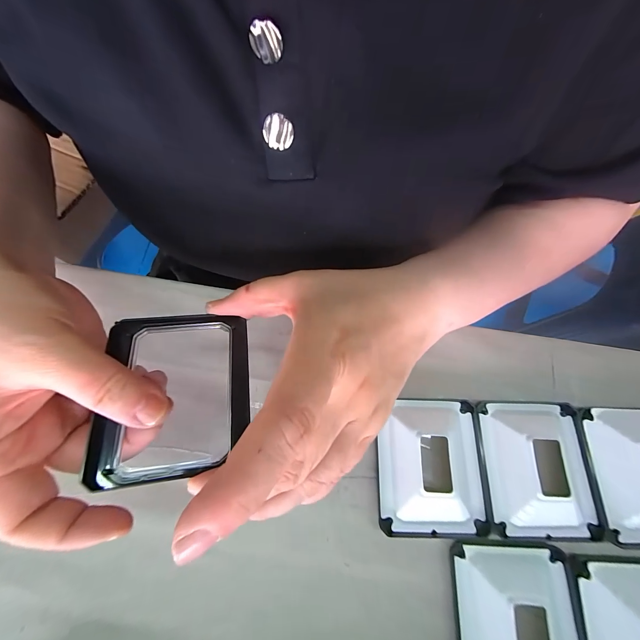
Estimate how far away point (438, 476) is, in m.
0.174
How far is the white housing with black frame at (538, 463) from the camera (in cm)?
18.0
